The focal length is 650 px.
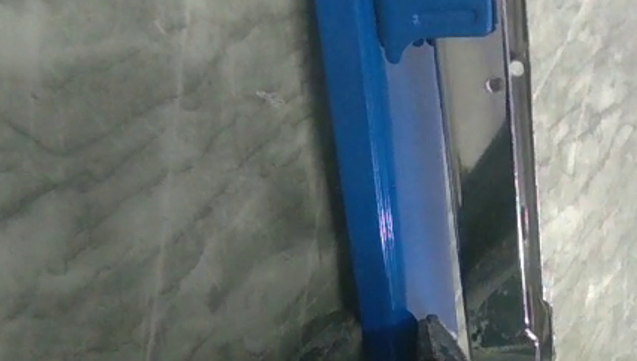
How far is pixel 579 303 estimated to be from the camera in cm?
23.6

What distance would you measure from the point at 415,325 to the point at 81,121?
0.079m

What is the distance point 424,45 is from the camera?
0.404ft

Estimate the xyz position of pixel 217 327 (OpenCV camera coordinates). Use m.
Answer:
(-0.019, 0.028, 0.125)

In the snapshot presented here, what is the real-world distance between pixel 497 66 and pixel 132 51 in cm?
6.4

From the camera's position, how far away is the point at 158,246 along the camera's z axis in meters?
0.114

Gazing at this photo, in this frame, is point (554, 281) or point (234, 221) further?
point (554, 281)

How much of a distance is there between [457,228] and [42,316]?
7.8 centimetres

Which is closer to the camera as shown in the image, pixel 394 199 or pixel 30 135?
pixel 30 135

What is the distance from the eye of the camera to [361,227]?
133mm

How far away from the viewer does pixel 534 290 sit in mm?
134

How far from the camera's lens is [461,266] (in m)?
0.135

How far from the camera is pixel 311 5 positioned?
129 millimetres

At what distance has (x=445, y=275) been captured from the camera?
13.6cm

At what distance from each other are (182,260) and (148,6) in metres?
0.042

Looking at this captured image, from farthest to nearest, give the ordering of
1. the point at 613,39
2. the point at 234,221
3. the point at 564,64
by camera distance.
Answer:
the point at 613,39, the point at 564,64, the point at 234,221

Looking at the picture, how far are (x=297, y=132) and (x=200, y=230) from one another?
2.8 centimetres

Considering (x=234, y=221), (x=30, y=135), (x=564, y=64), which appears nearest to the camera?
(x=30, y=135)

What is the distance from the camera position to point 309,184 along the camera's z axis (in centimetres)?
13.5

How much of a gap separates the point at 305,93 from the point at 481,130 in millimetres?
35

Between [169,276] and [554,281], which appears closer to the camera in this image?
[169,276]

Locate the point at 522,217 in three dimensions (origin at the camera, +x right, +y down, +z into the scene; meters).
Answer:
(0.043, 0.008, 0.130)

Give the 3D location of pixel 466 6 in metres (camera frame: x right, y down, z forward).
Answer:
(0.026, -0.030, 0.113)
